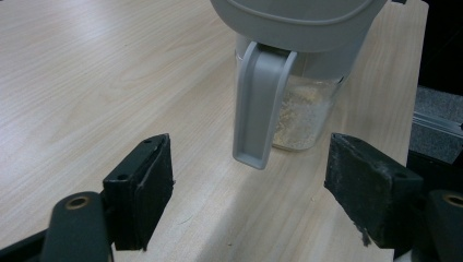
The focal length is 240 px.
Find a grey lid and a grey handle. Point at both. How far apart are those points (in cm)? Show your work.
Grey lid: at (301, 25), depth ~ 9.5 cm
Grey handle: at (268, 61), depth ~ 11.0 cm
Difference in the image plane ~ 1.6 cm
Depth difference = 11.0 - 9.5 = 1.5 cm
Distance = sqrt(difference in the image plane**2 + depth difference**2) = sqrt(1.6**2 + 1.5**2) = 2.2 cm
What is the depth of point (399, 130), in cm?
19.9
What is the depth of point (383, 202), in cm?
6.8
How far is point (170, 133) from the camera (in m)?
0.194
